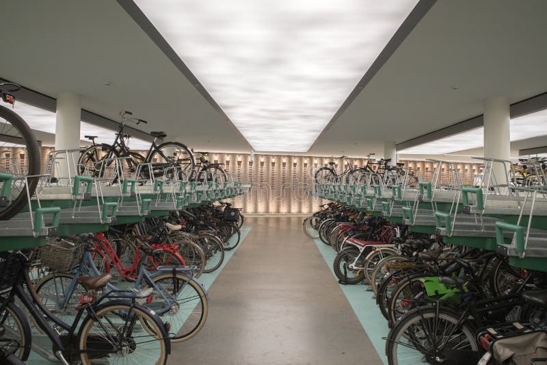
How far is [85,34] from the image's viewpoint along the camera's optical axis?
13.2 ft

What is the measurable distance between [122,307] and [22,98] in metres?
5.49

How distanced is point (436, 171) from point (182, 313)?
3.13 meters

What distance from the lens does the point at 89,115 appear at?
8.34 meters

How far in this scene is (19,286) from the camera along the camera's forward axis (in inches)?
98.2

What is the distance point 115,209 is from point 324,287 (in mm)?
3565

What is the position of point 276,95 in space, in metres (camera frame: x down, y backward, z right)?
(-1.66, -7.00, 0.06)

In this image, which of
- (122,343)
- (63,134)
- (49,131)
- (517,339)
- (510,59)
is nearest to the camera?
(517,339)

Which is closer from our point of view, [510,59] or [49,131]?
[510,59]

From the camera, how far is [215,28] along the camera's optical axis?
4250 mm

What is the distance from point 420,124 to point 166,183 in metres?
6.45

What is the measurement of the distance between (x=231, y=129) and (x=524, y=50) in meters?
7.54

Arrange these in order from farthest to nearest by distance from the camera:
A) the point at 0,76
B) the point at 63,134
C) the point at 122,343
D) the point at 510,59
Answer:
1. the point at 63,134
2. the point at 0,76
3. the point at 510,59
4. the point at 122,343

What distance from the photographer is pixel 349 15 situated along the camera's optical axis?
389 centimetres

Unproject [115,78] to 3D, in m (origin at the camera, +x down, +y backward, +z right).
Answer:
(-1.61, -5.69, -2.45)

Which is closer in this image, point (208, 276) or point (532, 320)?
point (532, 320)

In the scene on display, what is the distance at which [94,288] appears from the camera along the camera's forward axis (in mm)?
2518

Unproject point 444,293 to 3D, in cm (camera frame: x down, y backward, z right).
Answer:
(85, -283, 132)

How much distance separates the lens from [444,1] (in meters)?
3.21

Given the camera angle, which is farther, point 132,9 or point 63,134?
point 63,134

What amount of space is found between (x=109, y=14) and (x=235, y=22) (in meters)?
1.31

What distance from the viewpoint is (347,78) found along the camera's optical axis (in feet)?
19.2

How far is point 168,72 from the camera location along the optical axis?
5.40 meters
